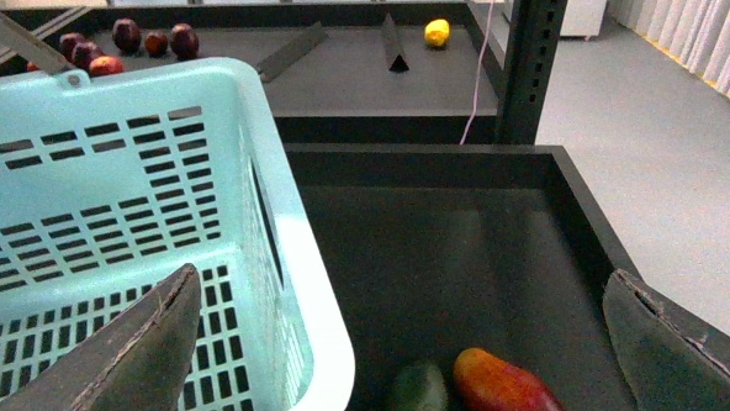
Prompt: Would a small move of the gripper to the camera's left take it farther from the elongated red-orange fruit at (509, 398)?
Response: Yes.

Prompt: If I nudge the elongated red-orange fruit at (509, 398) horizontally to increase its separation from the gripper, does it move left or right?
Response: Right.

